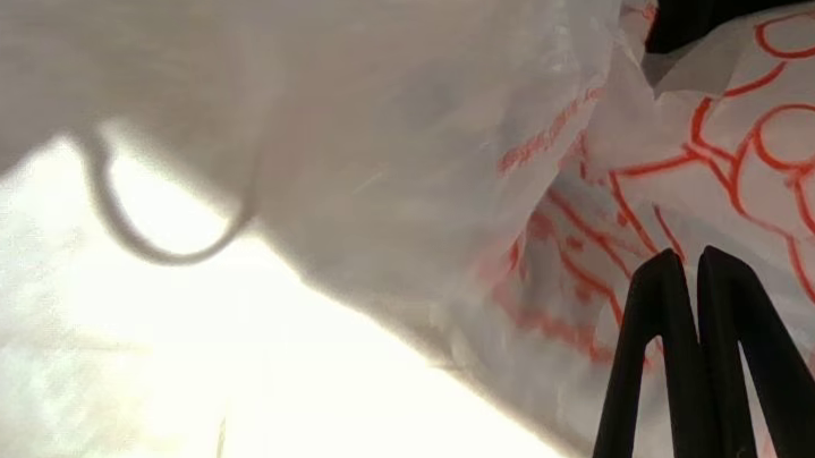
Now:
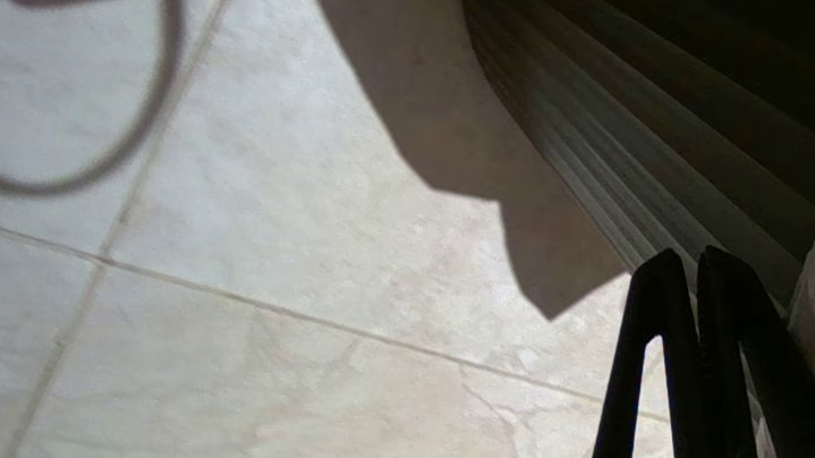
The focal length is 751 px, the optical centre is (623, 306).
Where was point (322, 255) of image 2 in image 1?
[381, 312]
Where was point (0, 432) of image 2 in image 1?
out of view
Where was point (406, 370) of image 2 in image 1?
[475, 386]
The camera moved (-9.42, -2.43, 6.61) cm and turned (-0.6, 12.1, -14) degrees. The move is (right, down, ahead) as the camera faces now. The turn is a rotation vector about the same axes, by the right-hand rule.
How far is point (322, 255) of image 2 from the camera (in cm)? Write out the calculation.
Match in image 1: (381, 312)
Lens distortion: small
Corrected for the turn = (381, 312) rotated by (0.6, -12.1, 14) degrees = (199, 219)
Parallax in x = 199 − 322 = -123 px
Pixels from centre = 199 − 623 = -424 px
Depth = (focal length × move right − pixels from centre × move ahead) / parallax = (751 × (-9.42) − (-424) × 6.61) / (-123) = (-7074.42 − (-2802.64)) / (-123) = -4271.78 / (-123) = 34.7 cm
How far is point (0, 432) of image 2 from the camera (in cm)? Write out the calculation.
Match in image 1: out of view, so can't triangulate
Depth ≈ 33.3 cm
